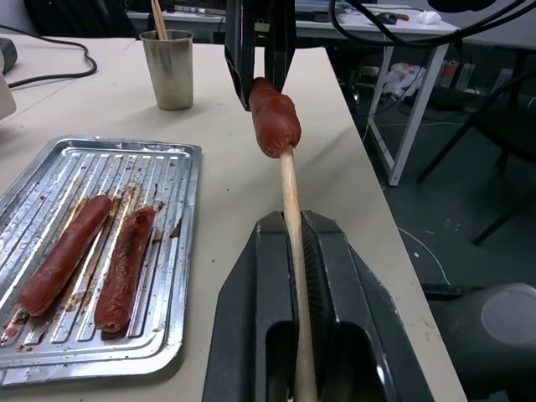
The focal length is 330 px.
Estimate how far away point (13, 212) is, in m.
0.238
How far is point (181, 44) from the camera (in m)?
0.379
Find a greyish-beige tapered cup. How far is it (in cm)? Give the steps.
Position in the image: (172, 70)
Edges: (166, 40), (167, 110)
Size in the image = sqrt((167 - 166)^2 + (110 - 40)^2) = 70 px
Real size ≈ 8.2 cm
Depth = focal length * real size / size in the image = 330 * 8.2 / 70 = 38.7 cm
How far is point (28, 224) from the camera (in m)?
0.229
